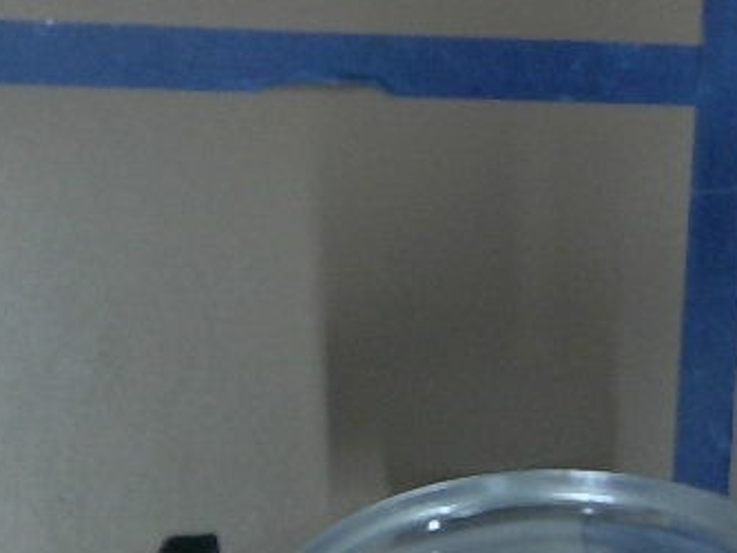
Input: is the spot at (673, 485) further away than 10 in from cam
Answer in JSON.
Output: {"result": false}
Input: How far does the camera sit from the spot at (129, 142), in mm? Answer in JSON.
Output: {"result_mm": 167}
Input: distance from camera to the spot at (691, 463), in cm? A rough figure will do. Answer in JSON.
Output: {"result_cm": 18}
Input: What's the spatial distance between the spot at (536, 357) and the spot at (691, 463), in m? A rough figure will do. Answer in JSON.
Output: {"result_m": 0.03}
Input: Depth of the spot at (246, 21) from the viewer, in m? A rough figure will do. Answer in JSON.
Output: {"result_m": 0.16}
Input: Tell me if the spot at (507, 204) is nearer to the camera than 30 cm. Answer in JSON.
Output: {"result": true}
